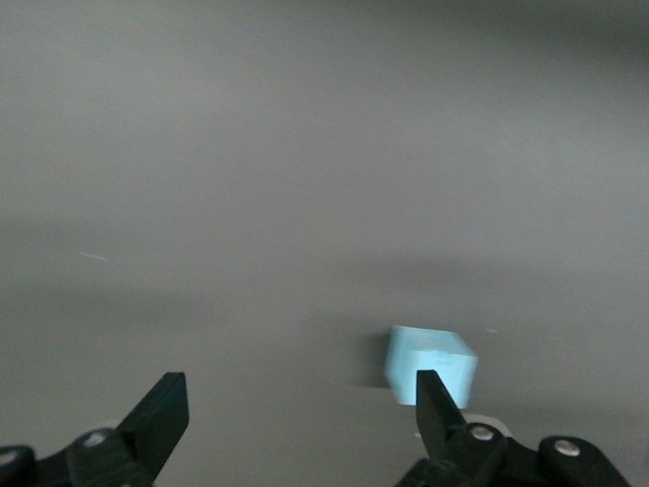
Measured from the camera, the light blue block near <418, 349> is forty centimetres away.
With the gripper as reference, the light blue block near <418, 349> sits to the right.
